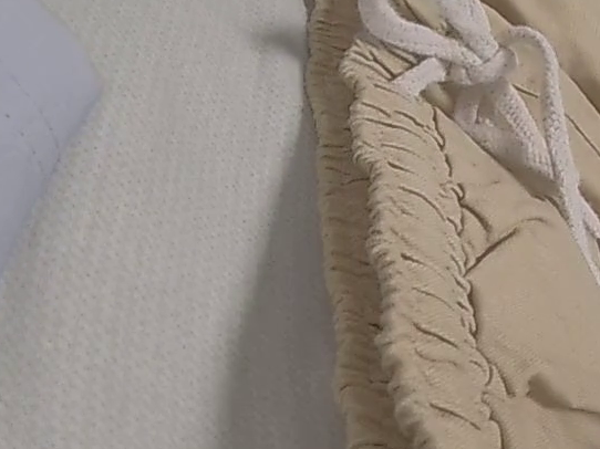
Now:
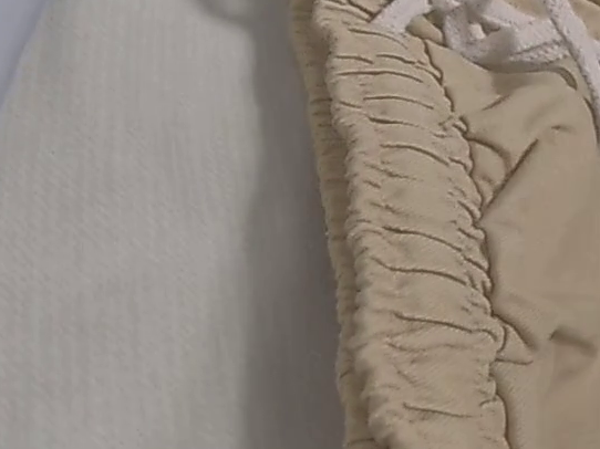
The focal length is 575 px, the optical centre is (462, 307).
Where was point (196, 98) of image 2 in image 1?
[197, 398]
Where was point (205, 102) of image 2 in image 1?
[208, 403]
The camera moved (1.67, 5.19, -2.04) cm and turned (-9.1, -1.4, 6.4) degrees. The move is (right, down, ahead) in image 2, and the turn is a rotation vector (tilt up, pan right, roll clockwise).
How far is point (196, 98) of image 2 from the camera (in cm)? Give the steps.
In image 1: (197, 398)
Lens distortion: too large to triangulate
Depth by eye ≈ 11.6 cm
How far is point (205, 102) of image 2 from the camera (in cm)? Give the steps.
In image 1: (208, 403)
Lens distortion: too large to triangulate
Depth by eye ≈ 11.7 cm
